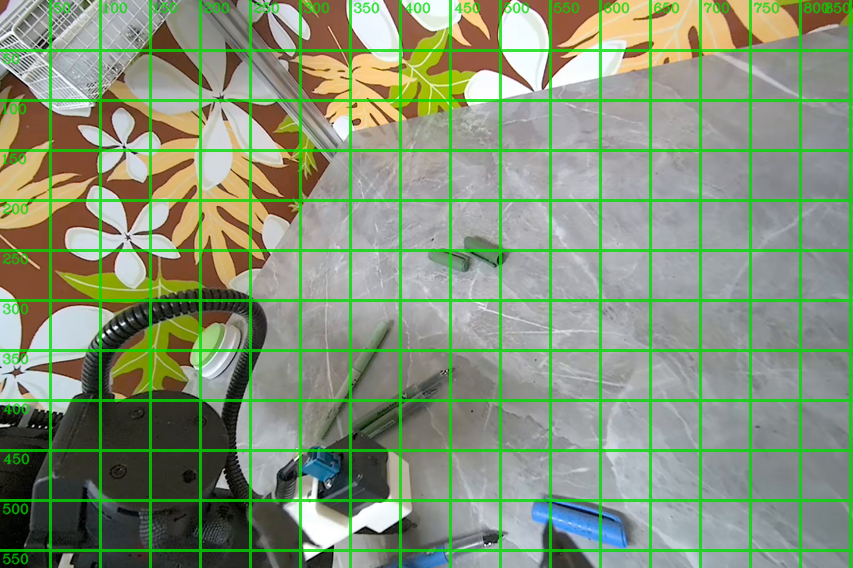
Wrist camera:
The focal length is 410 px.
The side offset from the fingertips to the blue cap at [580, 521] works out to 10.4 centimeters to the right.
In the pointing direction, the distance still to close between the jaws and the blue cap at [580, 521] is 11.7 centimeters.
